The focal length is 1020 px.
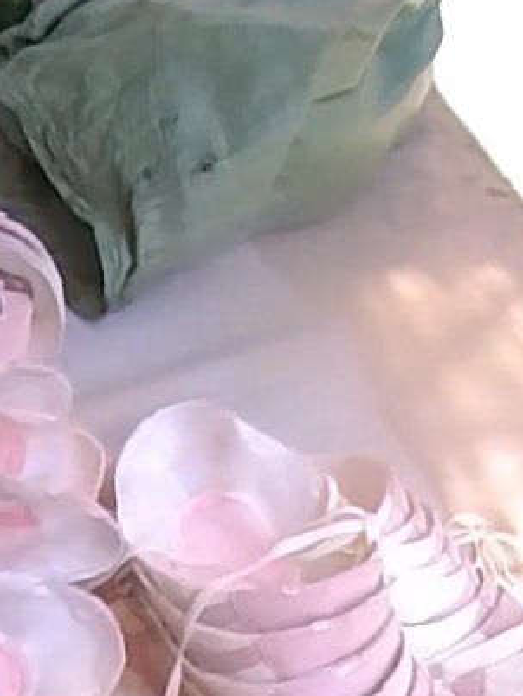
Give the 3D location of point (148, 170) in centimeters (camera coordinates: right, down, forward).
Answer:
(-12.2, -19.2, 112.6)

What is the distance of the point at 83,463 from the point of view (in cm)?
71.4

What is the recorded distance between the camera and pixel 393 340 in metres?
1.167

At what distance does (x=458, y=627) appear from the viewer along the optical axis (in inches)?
29.85

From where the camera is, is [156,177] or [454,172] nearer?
[156,177]

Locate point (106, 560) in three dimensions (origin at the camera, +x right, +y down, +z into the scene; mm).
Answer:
(-106, 145, 693)

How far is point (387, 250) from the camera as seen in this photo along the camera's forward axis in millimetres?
1352

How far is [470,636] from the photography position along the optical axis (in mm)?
756

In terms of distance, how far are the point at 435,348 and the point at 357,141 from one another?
333mm

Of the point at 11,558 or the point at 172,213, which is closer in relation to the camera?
the point at 11,558

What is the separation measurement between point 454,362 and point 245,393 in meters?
0.243

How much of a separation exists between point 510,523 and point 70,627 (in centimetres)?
50.1

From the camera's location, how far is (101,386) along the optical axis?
110.1 cm

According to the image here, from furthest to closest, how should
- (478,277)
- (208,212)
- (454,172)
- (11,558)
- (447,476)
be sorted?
(454,172)
(478,277)
(208,212)
(447,476)
(11,558)

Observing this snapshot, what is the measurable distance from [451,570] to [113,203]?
61.5 centimetres

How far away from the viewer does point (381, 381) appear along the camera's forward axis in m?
1.106

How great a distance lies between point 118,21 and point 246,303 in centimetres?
35.3

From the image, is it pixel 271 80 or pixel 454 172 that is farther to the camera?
pixel 454 172

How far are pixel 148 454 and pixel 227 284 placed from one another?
529mm

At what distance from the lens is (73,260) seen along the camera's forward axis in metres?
1.248

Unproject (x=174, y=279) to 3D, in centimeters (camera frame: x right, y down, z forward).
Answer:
(-10.5, -8.2, 124.9)

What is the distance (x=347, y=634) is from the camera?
0.628m

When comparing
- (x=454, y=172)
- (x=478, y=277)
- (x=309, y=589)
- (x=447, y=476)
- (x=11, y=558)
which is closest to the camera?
(x=309, y=589)
